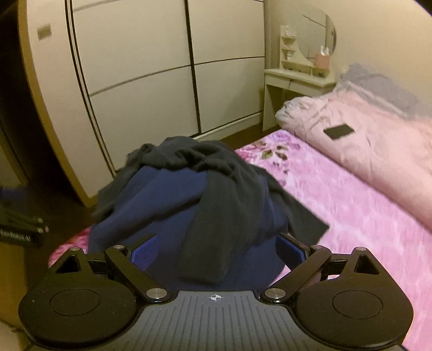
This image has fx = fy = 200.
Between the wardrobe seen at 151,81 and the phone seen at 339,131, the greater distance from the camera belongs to the wardrobe.
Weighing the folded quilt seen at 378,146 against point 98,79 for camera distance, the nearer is the folded quilt seen at 378,146.
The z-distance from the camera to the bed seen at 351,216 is 0.586 meters.
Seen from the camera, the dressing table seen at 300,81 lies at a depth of 1.471 meters.
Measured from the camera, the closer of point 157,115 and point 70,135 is point 70,135.
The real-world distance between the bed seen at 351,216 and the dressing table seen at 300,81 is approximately 1.374 meters.
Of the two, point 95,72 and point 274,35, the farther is point 274,35.
